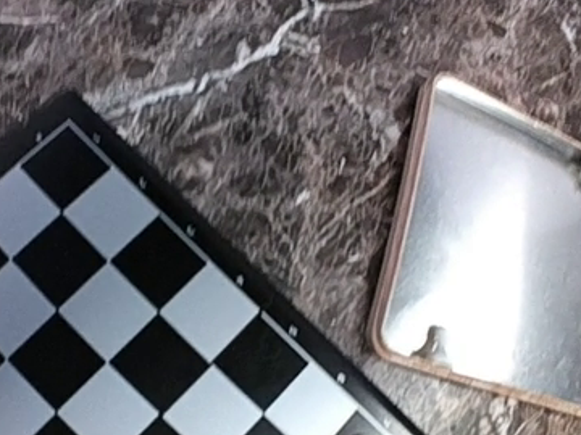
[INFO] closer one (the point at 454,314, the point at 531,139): point at 454,314
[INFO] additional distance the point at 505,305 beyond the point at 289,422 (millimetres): 63
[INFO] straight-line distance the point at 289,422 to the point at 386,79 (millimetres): 202
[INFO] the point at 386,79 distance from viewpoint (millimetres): 322
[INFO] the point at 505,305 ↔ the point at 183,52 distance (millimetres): 229
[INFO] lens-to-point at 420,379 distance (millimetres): 275
